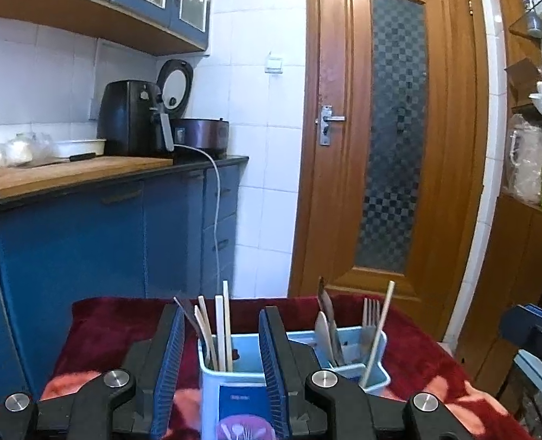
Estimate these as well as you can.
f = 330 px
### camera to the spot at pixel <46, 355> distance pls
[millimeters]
Approx. 558 mm

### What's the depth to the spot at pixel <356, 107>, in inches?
Approx. 54.6 in

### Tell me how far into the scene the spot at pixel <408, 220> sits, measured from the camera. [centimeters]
Approx. 145.3 cm

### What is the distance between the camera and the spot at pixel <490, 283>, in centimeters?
Approx. 115.9 cm

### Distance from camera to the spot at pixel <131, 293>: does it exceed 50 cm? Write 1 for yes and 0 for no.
1

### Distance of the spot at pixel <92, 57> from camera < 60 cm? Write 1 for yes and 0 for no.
0

